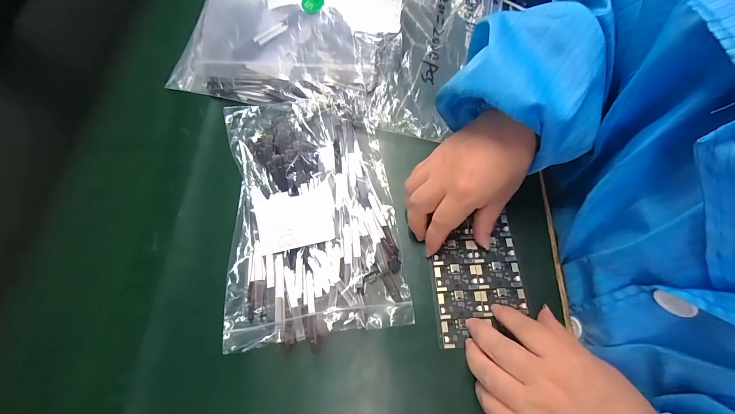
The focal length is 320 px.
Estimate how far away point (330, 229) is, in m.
0.289
